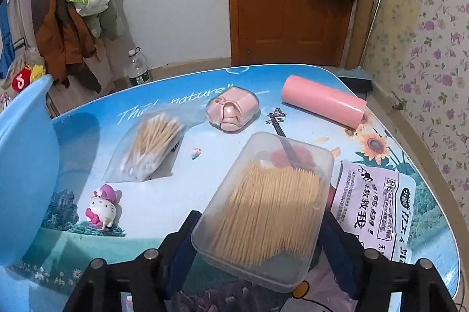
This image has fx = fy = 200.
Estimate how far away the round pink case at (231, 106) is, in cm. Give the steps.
Actual span ≈ 4.0 cm
Endpoints: (221, 92), (245, 126)
Span in the image = √((245 - 221)² + (126 - 92)²) = 42 px
Depth = focal length · actual span / span in the image = 200 · 4.0 / 42 = 19.0 cm
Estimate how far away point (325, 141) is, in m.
0.18
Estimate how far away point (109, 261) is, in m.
0.10
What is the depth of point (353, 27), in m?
1.18
